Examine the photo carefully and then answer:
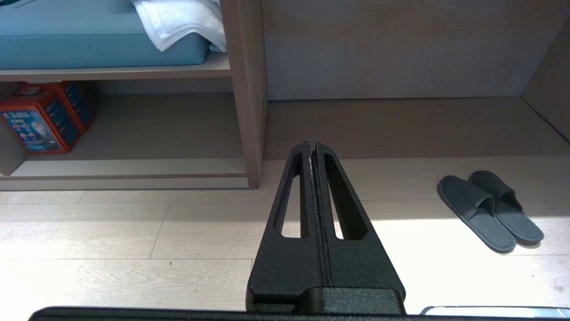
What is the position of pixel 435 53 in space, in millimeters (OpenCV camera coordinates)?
(605, -447, 1173)

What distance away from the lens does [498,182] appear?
899 millimetres

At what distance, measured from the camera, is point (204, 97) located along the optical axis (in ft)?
4.019

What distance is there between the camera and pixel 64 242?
839mm

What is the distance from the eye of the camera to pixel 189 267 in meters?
0.781

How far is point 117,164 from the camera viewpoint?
96.0 centimetres

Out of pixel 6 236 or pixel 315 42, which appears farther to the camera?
pixel 315 42

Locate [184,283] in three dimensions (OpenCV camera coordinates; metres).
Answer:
(-0.267, 0.314, 0.748)

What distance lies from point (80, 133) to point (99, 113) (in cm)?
13.7

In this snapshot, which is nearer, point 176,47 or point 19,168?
point 176,47

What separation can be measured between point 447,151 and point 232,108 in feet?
2.757

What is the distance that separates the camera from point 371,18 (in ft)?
3.566

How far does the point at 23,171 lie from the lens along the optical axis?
945 mm

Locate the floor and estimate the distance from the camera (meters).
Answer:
[133, 232], 0.861 meters

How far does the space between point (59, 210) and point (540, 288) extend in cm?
139.5

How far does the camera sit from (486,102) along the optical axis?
1273 mm

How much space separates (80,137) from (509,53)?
5.607 feet
